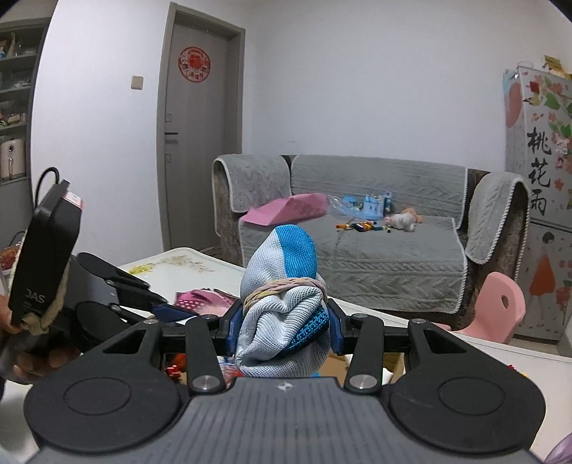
| point (70,152) range from camera | 104.2 centimeters |
| deeper of point (404,342) and point (341,237) | point (341,237) |
| farther from viewpoint point (415,208) vs point (377,334) | point (415,208) |
| depth of point (416,38) | 121.1 centimeters |
| Distance (point (341,237), point (377,334)) | 113.2 centimeters |
